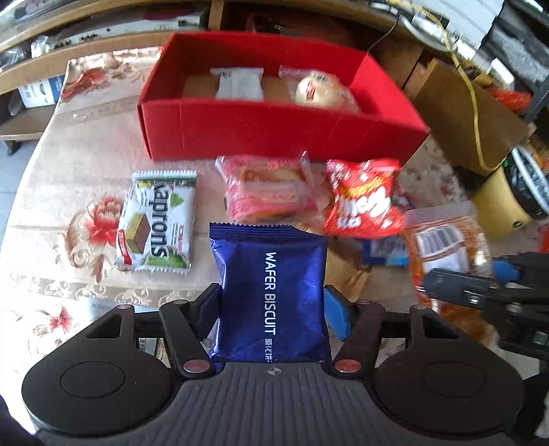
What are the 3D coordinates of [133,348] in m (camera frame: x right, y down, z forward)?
(-0.041, 0.034, 0.062)

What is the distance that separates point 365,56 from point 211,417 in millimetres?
432

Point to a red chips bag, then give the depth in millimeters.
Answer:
(363,202), 216 millimeters

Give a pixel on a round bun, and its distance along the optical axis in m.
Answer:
(317,91), 0.262 m

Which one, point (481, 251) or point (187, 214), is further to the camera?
point (187, 214)

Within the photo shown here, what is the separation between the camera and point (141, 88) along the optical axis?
0.276 metres

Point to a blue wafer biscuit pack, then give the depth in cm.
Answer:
(271, 285), 14.4 cm

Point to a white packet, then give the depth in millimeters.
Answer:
[238, 84], 265 millimeters

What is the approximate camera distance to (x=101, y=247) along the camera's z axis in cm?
17.5

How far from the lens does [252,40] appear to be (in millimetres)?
275

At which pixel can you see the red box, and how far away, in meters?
(275, 134), 0.217 meters

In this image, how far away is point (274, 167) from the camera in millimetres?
218

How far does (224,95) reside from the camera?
256 mm

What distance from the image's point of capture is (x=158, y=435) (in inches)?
1.37

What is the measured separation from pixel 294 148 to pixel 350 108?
0.340 feet

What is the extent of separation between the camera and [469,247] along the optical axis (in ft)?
0.448

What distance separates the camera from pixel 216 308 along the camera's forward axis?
128mm

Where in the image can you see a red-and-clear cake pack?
(268, 189)

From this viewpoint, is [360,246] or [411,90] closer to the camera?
[360,246]

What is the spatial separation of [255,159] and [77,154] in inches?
7.76

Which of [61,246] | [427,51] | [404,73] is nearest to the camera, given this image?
[61,246]

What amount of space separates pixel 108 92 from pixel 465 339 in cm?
42.4

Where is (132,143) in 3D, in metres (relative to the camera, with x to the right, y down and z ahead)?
(-0.148, -0.092, 0.228)
